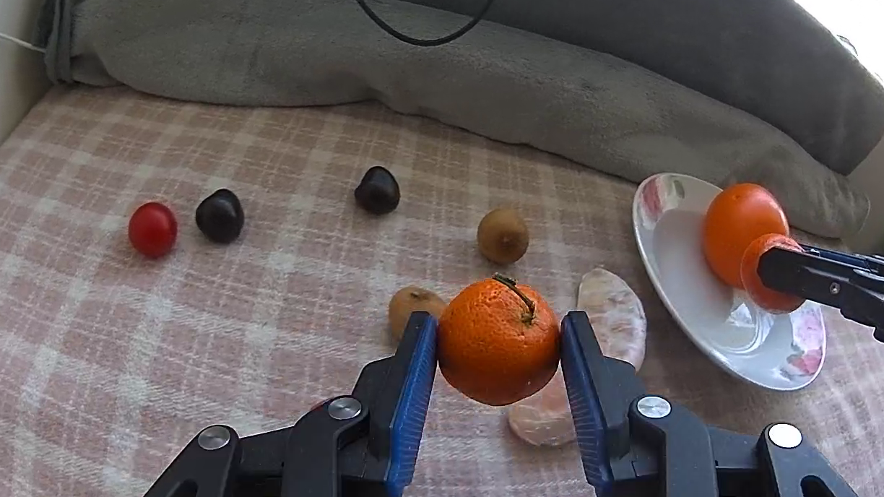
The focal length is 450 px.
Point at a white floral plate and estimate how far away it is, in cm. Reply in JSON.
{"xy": [770, 349], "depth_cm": 24.7}
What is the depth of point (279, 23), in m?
0.237
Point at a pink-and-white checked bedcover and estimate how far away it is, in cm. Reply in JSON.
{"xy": [228, 330], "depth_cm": 15.4}
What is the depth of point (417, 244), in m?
0.225
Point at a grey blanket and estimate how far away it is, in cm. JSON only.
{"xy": [140, 17], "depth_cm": 19.2}
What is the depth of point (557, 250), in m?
0.260
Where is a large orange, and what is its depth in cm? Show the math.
Pixel: (497, 343)
Opposite edges: (453, 298), (542, 387)
Span in pixels = sqrt((542 - 453)^2 + (387 - 298)^2) = 126 px
Actual span: about 3.3 cm
Depth = focal length * actual span / span in pixels = 450 * 3.3 / 126 = 11.8 cm
